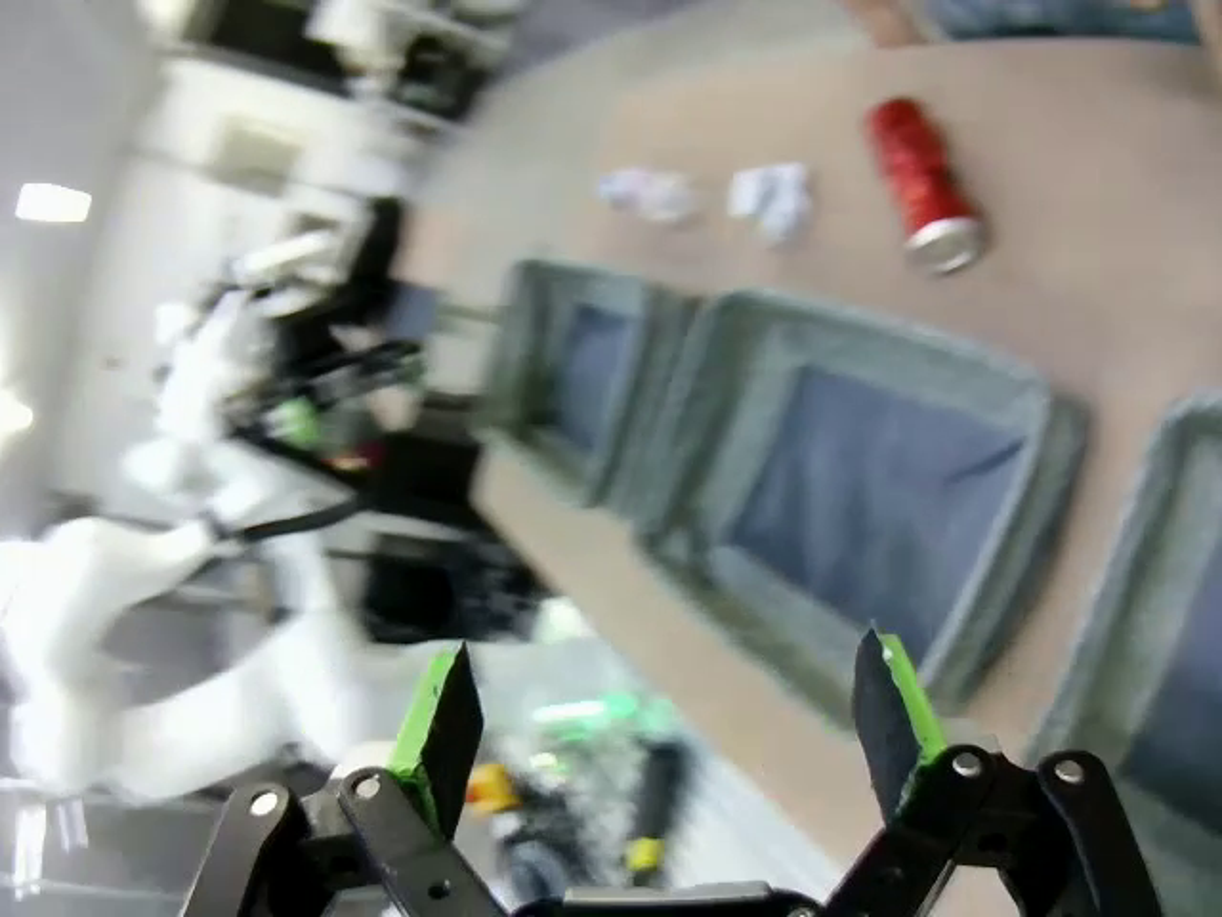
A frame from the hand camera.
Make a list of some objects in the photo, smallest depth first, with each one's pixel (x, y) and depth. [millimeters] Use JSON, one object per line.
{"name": "gray fabric storage bin", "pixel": [1140, 688], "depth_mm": 279}
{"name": "red can", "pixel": [944, 230], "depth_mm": 388}
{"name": "gray fabric storage bin", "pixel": [823, 472], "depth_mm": 495}
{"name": "crumpled white paper", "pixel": [774, 195], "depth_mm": 554}
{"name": "gray fabric storage bin", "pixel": [583, 362], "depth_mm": 802}

